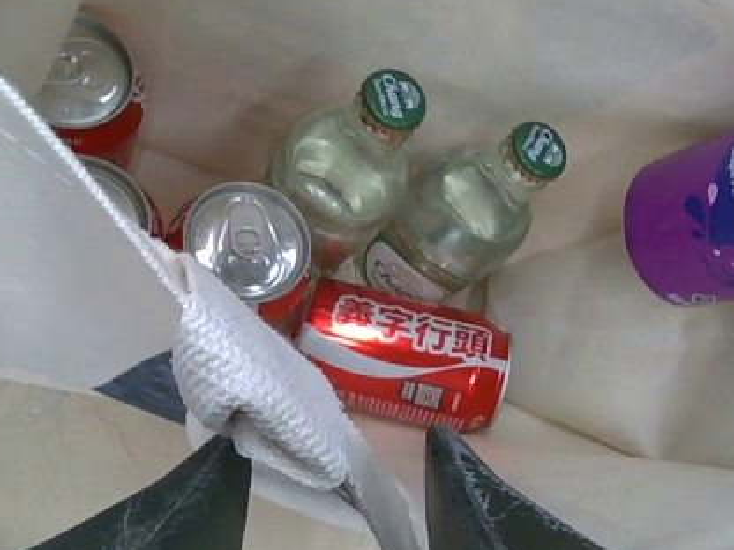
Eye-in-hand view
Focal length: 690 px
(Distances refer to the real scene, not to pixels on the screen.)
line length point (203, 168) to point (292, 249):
5.4 inches.
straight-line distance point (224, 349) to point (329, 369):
9.3 inches.
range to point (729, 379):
11.6 inches.
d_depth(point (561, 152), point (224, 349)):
7.2 inches.
